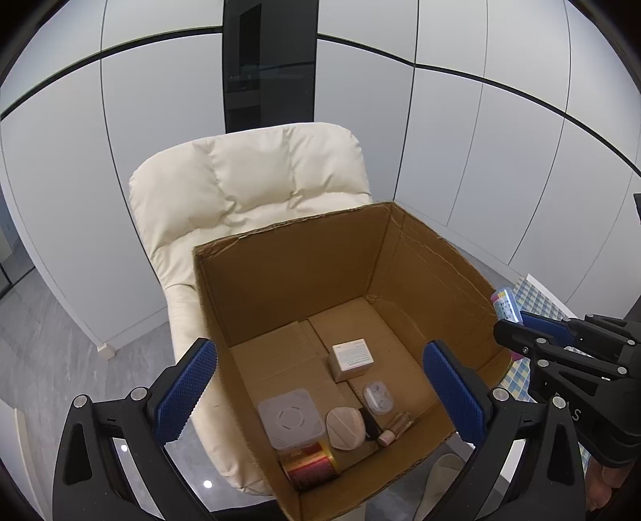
**Find the distance between the red-gold can at pixel (311, 465) and the camera. Tell me briefly.**
Depth: 223 millimetres.

**How much distance separates the camera from the point at (444, 151)? Tell me briefly.**
That's 1159 millimetres.

**camera to the cream padded chair at pixel (248, 180) distance pls
Tell me briefly.**
Looks like 452 millimetres.

**Which sits further from the lens, the point at (212, 431) or the small white carton at pixel (351, 358)? Tell me briefly.**
The small white carton at pixel (351, 358) is the more distant one.

**How much distance separates the camera from the small vial at pixel (395, 429)? Tell me briefly.**
It's roughly 285 millimetres from the lens.

